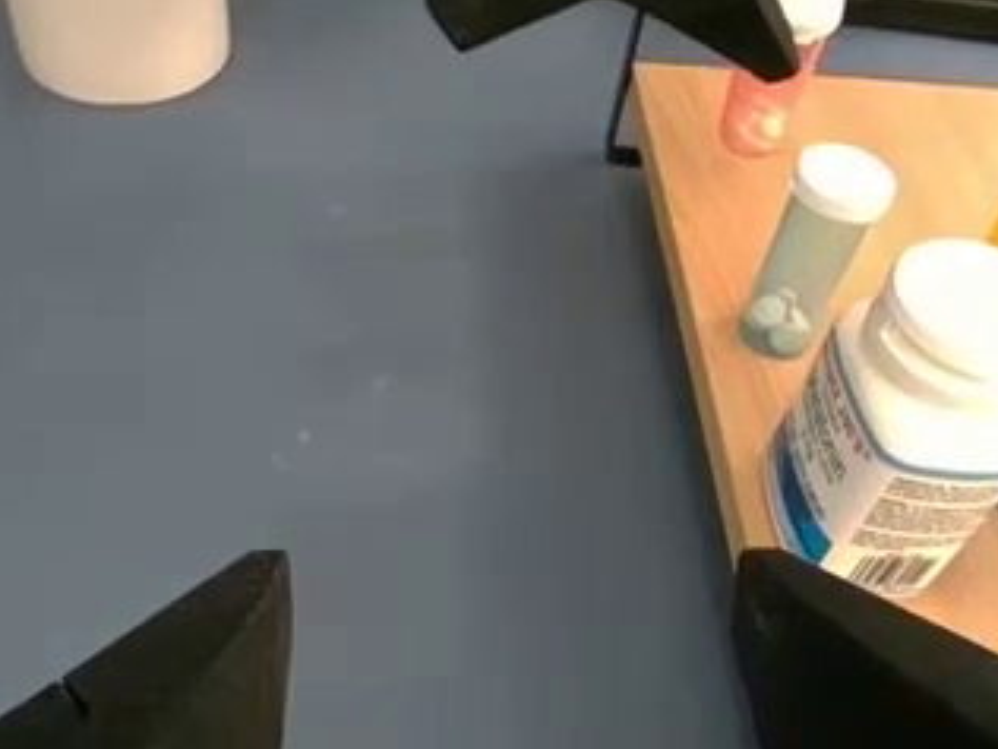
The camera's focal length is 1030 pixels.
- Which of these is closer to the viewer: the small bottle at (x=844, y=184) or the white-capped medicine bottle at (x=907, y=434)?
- The white-capped medicine bottle.
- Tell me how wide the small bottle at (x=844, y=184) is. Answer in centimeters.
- 2.2 centimeters.
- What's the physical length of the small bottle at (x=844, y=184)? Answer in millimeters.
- 63 millimeters.
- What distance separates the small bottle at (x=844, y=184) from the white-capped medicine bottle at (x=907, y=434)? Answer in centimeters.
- 8.5 centimeters.
